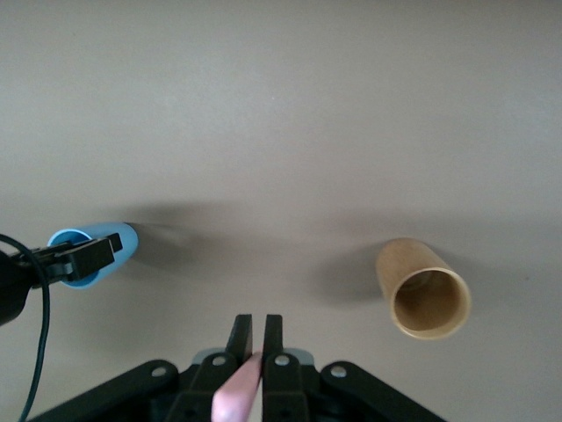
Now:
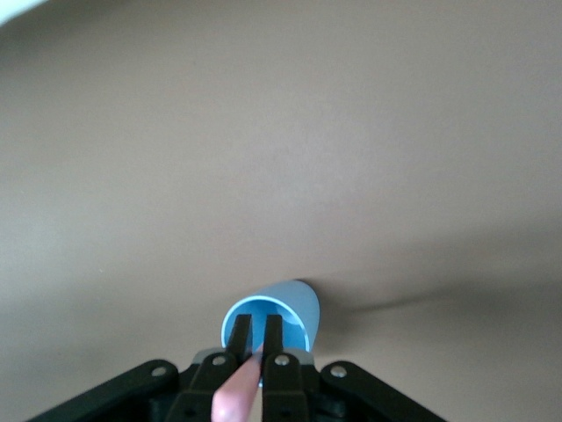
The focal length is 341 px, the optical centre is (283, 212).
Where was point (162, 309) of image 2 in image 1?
[20, 222]
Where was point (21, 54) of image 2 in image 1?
out of view
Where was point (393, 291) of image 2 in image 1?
[189, 242]
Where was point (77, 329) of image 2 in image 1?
out of view
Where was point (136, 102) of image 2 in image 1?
[14, 46]
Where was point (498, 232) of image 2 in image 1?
[258, 218]
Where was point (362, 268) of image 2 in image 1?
[171, 222]
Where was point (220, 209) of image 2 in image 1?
[77, 156]
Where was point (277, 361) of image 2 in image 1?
on the gripper
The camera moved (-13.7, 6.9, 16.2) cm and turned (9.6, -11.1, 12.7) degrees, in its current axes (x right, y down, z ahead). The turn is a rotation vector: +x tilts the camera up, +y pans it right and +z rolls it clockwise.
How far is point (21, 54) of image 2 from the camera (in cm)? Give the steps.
Match in image 1: out of view, so can't triangulate
Estimated depth ~ 48.3 cm
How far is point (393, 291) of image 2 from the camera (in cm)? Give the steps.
Match in image 1: (189, 242)
Lens distortion: small
Without the rotation = (189, 242) rotated by (-9.6, 11.1, -12.7) degrees = (270, 312)
Parallax in x = 270 - 393 = -123 px
Pixels from centre = 270 - 283 = -13 px
Depth = (focal length * move right - pixels from centre * move ahead) / parallax = (341 * (-13.7) - (-13) * 16.2) / (-123) = (-4671.7 - (-210.6)) / (-123) = -4461.1 / (-123) = 36.3 cm
